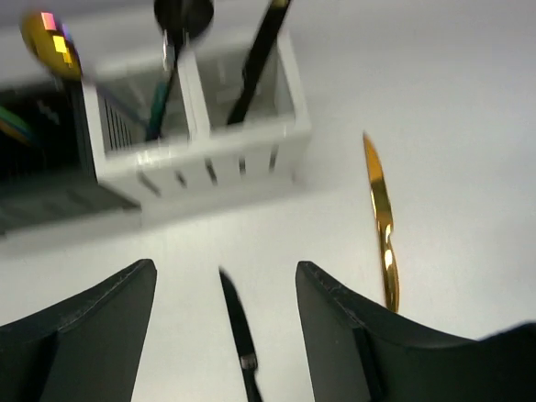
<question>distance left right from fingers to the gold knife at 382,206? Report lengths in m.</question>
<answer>0.170 meters to the right.</answer>
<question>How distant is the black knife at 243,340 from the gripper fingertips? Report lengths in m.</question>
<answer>It's 0.272 meters.</answer>
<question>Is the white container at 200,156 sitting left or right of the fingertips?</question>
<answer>Easy: left.</answer>
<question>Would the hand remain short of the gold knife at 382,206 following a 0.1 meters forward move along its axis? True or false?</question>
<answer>True.</answer>
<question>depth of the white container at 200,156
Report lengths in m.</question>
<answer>Looks like 0.304 meters.</answer>
